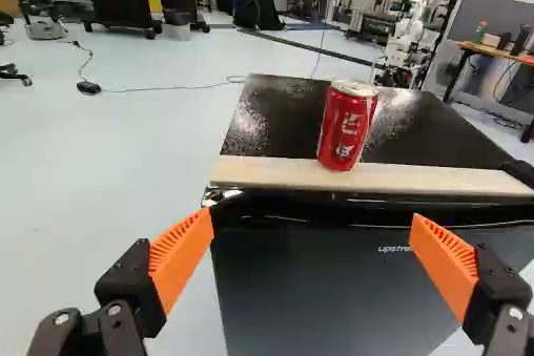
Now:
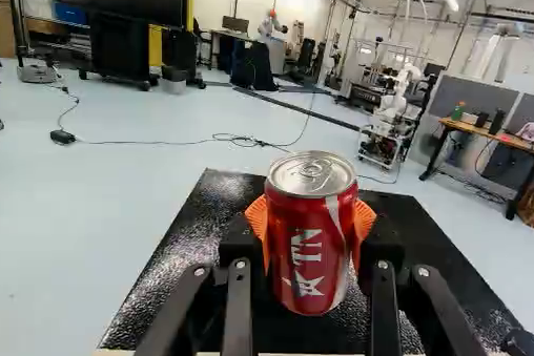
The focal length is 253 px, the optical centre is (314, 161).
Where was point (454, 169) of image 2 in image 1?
[471, 98]
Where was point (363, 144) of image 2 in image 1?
[377, 77]
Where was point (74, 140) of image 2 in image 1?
[99, 90]
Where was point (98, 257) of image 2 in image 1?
[151, 184]
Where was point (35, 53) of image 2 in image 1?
[37, 8]
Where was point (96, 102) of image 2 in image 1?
[107, 53]
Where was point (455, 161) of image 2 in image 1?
[473, 89]
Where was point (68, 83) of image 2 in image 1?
[76, 37]
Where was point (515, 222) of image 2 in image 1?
[530, 144]
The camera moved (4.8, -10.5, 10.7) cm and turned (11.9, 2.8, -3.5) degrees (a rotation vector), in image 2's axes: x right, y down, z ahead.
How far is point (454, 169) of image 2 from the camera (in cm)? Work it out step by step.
Match in image 1: (471, 98)
Lens distortion: small
With the camera's turn undone = (471, 98) rotated by (-11.9, -2.8, 3.5) degrees = (453, 161)
Shift in y = 161 − 169 = -8 px, too small to triangulate
Depth by eye ≈ 322.1 cm
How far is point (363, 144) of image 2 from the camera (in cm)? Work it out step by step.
Match in image 1: (377, 77)
Lens distortion: small
With the camera's turn undone = (377, 77) rotated by (-11.9, -2.8, 3.5) degrees = (365, 136)
Shift in y = 136 − 144 = -8 px, too small to triangulate
Depth by eye ≈ 318.5 cm
